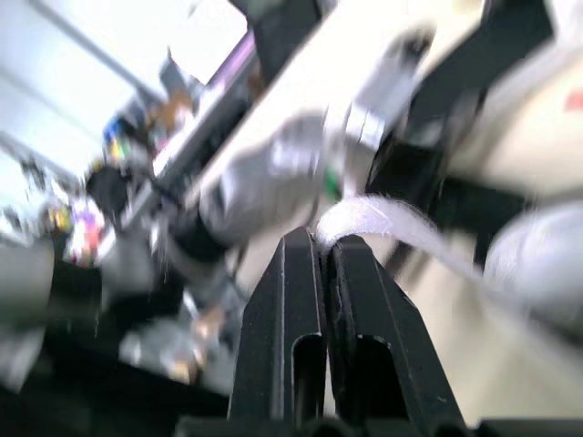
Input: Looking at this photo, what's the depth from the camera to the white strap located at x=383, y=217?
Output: 3.4 inches
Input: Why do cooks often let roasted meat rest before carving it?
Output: Resting helps the meat keep more of its juices when it's cut.
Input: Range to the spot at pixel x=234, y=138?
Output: 27.0 inches
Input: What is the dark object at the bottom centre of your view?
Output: It's a black gripper with its two fingers close together.
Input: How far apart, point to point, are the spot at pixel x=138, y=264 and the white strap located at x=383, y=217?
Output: 10.4 inches
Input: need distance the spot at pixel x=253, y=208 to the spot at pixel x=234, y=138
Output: 18.0 inches
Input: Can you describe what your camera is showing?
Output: A black gripper is holding the end of a pale strip of material, with a blurry, cluttered workspace behind it.
